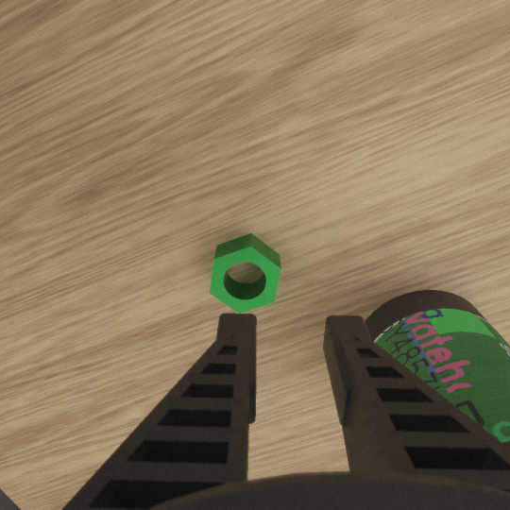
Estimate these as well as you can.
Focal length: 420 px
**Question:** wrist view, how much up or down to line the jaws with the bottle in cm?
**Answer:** 2.0 cm down.

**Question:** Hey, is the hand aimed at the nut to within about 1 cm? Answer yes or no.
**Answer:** No.

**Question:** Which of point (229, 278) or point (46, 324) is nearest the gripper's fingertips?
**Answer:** Point (229, 278).

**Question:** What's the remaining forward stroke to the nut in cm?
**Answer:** About 5.3 cm.

